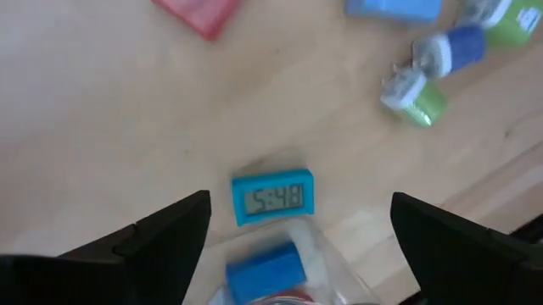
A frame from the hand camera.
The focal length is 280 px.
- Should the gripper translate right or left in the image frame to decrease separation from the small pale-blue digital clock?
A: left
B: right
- A
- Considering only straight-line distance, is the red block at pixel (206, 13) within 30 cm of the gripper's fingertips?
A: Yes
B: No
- A
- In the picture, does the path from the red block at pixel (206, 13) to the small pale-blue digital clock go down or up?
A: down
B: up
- A
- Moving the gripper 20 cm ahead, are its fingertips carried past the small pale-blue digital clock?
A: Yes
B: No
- A
